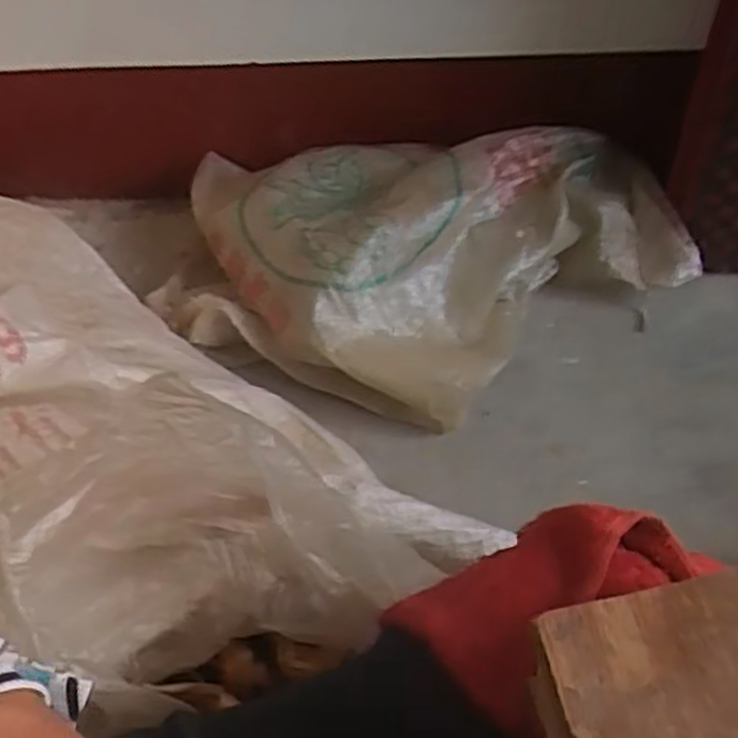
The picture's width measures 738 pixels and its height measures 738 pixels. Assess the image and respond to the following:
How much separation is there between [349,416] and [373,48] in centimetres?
46.7

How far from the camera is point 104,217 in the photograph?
113.9cm

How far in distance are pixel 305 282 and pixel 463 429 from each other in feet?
0.777

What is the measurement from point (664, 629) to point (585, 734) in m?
0.052

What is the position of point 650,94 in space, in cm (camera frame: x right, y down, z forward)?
(35.9, -34.9, 98.9)

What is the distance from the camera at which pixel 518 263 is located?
2.869 ft

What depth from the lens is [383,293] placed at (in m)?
0.852

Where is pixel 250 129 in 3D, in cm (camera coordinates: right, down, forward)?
(-17.4, -35.2, 114.0)

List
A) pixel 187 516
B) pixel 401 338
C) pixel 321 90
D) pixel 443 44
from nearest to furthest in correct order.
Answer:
pixel 187 516, pixel 401 338, pixel 443 44, pixel 321 90

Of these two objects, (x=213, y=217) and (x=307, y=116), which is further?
(x=307, y=116)

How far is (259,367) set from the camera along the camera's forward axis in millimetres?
898

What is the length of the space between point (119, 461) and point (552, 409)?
1.729 feet

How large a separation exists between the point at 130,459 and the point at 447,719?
0.260 m

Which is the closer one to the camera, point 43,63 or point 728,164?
point 728,164

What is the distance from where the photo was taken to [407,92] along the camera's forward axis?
3.485 ft

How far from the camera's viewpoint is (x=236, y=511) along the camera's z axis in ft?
1.802

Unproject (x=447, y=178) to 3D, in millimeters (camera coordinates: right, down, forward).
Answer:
(91, -220, 897)

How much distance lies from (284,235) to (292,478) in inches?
18.46

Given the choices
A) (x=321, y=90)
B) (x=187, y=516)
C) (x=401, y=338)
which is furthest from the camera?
(x=321, y=90)

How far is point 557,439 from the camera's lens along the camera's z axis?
85.1 cm

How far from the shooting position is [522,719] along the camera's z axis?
31.6cm

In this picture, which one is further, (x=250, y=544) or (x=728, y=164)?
(x=728, y=164)

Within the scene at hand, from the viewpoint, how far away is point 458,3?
836mm
